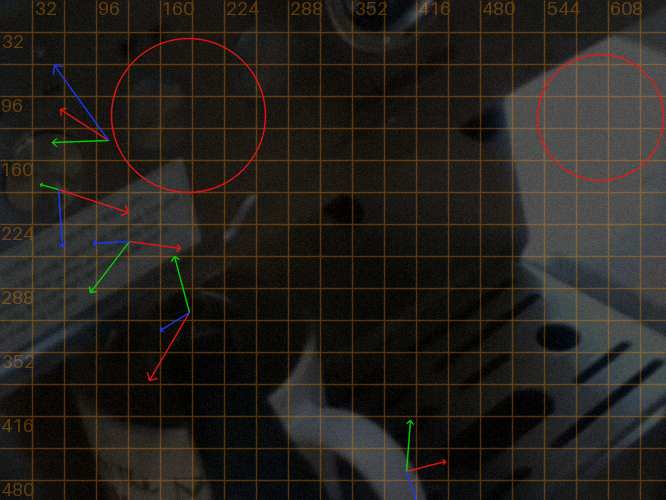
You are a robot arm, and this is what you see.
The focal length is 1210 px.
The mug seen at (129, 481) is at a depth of 37.7 centimeters.
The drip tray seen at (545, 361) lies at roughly 50.5 centimeters from the camera.
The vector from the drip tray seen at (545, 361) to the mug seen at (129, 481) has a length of 19.9 centimeters.
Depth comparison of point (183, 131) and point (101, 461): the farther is point (101, 461).
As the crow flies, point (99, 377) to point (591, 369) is 21.6 centimeters.
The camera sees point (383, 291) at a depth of 51.5 centimeters.
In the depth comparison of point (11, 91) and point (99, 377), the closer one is point (11, 91).
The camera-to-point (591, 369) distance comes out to 50.0 centimeters.
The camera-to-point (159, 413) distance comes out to 36.1 centimeters.
